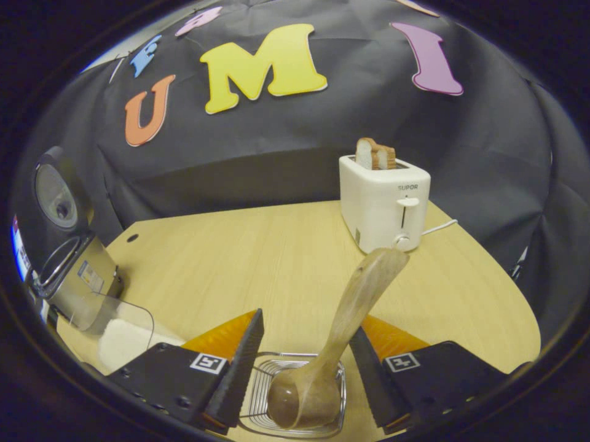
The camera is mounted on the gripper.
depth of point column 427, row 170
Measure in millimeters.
450 mm

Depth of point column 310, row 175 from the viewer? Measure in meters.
0.525 m

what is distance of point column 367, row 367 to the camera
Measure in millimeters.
71 mm

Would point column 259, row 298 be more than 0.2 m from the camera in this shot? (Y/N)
Y

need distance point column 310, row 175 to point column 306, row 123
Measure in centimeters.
15.8 cm

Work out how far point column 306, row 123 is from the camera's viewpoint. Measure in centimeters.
44.3 cm

